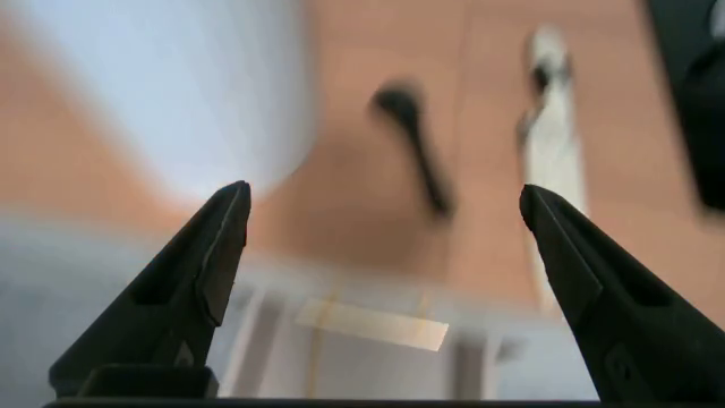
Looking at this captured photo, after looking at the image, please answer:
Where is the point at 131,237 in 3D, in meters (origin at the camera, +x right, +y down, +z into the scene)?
(-0.183, 0.027, 0.298)

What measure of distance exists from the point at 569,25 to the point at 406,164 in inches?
12.65

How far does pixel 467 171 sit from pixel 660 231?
168 millimetres

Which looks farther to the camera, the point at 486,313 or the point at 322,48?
the point at 322,48

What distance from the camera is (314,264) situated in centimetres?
28.8

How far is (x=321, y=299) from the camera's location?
0.908 feet

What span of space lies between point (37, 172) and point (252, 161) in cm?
21.6

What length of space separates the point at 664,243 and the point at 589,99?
6.66 inches

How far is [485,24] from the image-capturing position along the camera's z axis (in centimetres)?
46.6

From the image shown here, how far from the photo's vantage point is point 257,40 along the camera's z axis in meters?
0.207

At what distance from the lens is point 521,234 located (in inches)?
11.80

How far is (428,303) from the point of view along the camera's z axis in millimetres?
273

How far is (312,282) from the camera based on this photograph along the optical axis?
281 mm

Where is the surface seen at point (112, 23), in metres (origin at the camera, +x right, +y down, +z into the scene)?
(-0.104, -0.077, 0.155)

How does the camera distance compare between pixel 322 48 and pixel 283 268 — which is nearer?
pixel 283 268

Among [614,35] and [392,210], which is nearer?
[392,210]

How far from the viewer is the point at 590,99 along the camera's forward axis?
38.9 cm

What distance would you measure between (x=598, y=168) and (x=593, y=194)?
0.033 metres

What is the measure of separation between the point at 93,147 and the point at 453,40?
405 mm

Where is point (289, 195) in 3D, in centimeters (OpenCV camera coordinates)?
(-5.9, -0.7, 31.8)

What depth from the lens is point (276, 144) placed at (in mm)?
282
